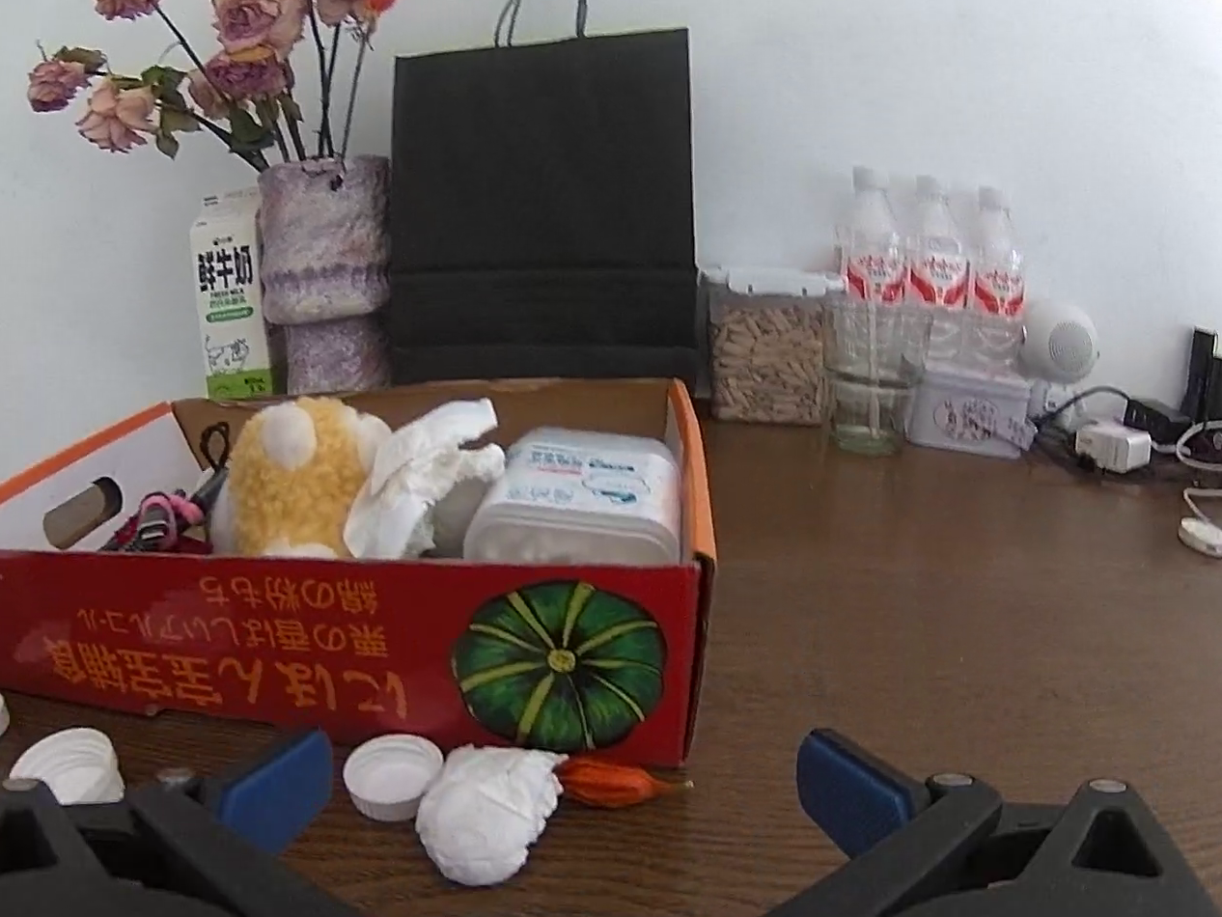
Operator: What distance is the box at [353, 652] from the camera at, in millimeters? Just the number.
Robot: 203
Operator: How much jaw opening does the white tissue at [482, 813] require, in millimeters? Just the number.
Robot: 30
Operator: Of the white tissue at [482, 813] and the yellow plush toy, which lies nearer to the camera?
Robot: white tissue
